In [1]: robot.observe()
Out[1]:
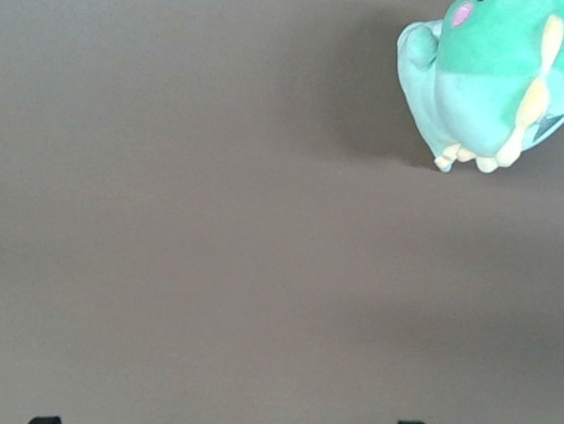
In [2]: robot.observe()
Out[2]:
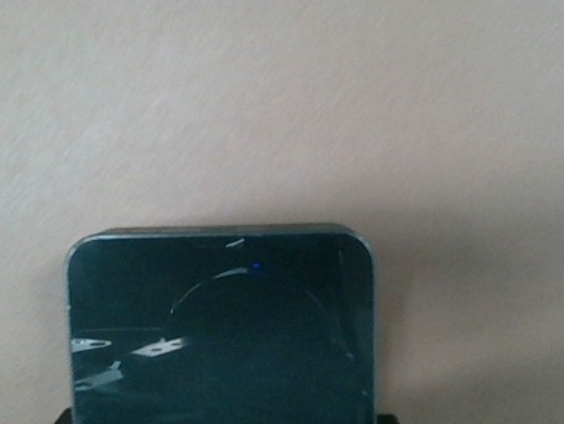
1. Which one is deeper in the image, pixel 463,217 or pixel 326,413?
pixel 463,217
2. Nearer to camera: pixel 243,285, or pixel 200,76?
pixel 243,285
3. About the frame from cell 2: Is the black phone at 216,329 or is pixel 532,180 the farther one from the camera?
pixel 532,180
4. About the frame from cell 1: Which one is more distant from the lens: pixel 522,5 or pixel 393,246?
pixel 393,246
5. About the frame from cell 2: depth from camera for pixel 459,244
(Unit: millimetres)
156
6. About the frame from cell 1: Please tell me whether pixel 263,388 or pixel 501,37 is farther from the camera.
pixel 263,388
